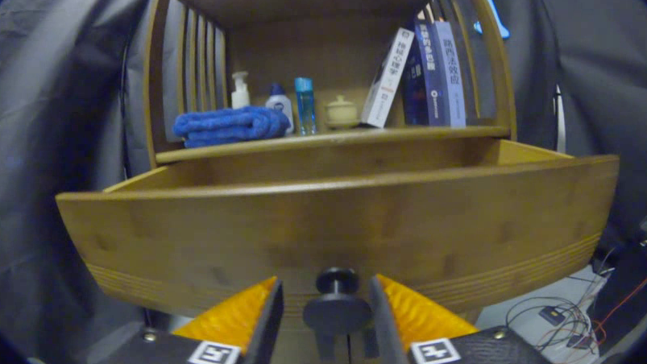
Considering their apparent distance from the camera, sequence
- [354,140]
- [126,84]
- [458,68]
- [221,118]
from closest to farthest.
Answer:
[354,140]
[221,118]
[458,68]
[126,84]

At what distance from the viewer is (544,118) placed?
0.755m

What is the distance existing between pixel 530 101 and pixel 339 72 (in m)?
0.736

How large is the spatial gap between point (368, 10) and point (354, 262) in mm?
709

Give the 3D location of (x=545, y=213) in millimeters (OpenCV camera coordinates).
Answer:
(164, 27, 143)

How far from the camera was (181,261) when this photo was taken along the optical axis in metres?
0.164

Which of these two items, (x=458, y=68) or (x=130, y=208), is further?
(x=458, y=68)

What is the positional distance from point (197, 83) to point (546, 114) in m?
1.205

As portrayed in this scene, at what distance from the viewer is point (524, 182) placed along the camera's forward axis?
137 mm

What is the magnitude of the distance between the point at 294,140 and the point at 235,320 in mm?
266

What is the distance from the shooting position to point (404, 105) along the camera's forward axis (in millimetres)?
622

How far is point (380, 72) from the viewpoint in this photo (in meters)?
0.518

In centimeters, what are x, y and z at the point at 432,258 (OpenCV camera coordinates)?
(7.0, 5.8, 15.5)

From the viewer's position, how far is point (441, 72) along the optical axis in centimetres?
43.6

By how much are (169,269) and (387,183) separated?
17.3 cm

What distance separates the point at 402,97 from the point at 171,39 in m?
0.761

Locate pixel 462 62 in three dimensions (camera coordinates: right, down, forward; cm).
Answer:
(26.5, -26.3, 40.4)

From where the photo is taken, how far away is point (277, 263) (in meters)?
0.159

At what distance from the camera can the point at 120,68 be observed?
0.578m

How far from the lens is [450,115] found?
0.446 m

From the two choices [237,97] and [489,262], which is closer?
[489,262]

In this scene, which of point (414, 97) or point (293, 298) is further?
point (414, 97)

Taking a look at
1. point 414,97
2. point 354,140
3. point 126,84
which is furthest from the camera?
point 126,84
